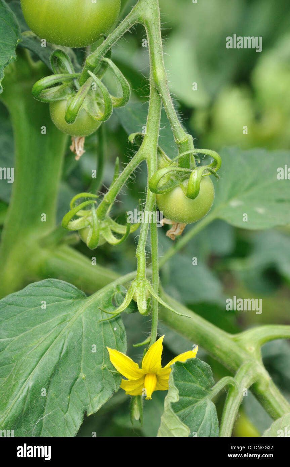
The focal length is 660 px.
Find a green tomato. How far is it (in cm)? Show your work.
Position in the image: (186, 205)
Edge pixels: (160, 211), (214, 195)
Apparent size = √((214 − 160)² + (211 − 195)²) = 56 px
True size ≈ 1.7 cm
Depth = focal length × true size / apparent size = 660 × 1.7 / 56 = 20.0 cm
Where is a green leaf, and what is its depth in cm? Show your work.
Position in the image: (189, 402)
Edge pixels: (187, 435), (194, 358)
Apparent size = √((194 − 187)² + (435 − 358)²) = 77 px
True size ≈ 2.5 cm
Depth = focal length × true size / apparent size = 660 × 2.5 / 77 = 21.4 cm
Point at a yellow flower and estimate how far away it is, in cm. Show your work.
Position in the image: (147, 371)
Edge pixels: (122, 374), (195, 356)
Apparent size = √((195 − 122)² + (374 − 356)²) = 75 px
True size ≈ 2.4 cm
Depth = focal length × true size / apparent size = 660 × 2.4 / 75 = 21.1 cm
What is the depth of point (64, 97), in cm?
20.7
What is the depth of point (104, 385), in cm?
21.0
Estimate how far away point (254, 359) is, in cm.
24.4
